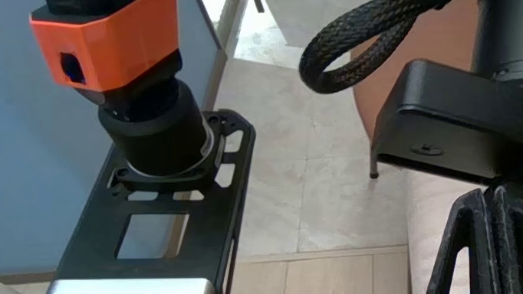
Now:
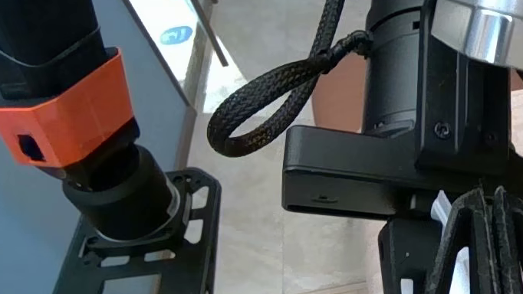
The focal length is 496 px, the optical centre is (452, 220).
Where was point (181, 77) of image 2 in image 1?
[215, 19]
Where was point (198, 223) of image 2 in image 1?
[230, 167]
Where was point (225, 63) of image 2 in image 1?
[261, 10]
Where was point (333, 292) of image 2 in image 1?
[348, 254]
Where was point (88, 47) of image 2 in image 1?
out of view
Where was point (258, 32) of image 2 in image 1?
out of view
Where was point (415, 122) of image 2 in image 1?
out of view
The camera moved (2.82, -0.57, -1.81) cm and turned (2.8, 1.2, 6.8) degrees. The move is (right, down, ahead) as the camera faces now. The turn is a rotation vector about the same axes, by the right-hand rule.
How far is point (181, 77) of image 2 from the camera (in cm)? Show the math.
Same point in image 1: (215, 19)
Lens distortion: small
Corrected for the turn = (215, 19) rotated by (-2.8, -1.2, -6.8) degrees = (186, 74)
Parallax in x = 186 − 181 = 5 px, too small to triangulate
Depth ≈ 166.1 cm
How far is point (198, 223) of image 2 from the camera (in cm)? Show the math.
Same point in image 1: (230, 167)
Lens distortion: small
Corrected for the turn = (230, 167) rotated by (-2.8, -1.2, -6.8) degrees = (215, 218)
Parallax in x = 215 − 198 = 17 px
Pixels from centre = 215 − 452 = -237 px
Depth = (focal length × move right − pixels from centre × move ahead) ÷ parallax = (496 × 2.82 − (-237) × (-1.81)) ÷ 17 = (1398.72 − 428.97) ÷ 17 = 969.75 ÷ 17 = 57.0 cm
